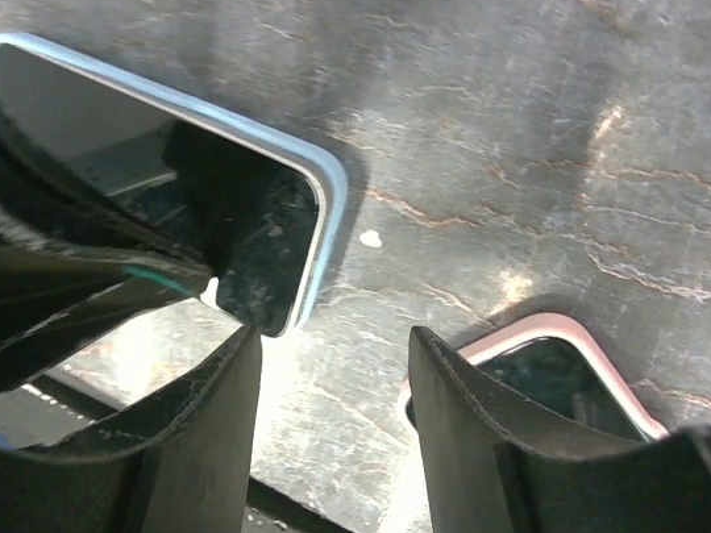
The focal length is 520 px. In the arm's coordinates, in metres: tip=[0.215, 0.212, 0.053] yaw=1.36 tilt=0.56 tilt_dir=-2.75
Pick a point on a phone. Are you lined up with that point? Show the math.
Phone: at (235, 188)
Spot straight below the gripper: (379, 274)
Offset right in the image: about -0.048 m
Offset up in the image: about 0.033 m
Image right, in the arm's axes = (cos(yaw), sin(yaw)) = (cos(1.36), sin(1.36)) = (0.209, 0.978)
Image up, in the arm's axes = (-sin(yaw), cos(yaw)) = (-0.978, 0.209)
Move = offset right * image right + offset up * image up = -0.048 * (0.209, 0.978) + 0.033 * (-0.978, 0.209) = (-0.042, -0.040) m
Goal = tip + move = (0.215, 0.212) + (-0.042, -0.040) = (0.173, 0.172) m
Distance to move = sqrt((-0.042)^2 + (-0.040)^2) = 0.058 m
Lined up (within 0.02 m)? 0.058 >= 0.02, so no
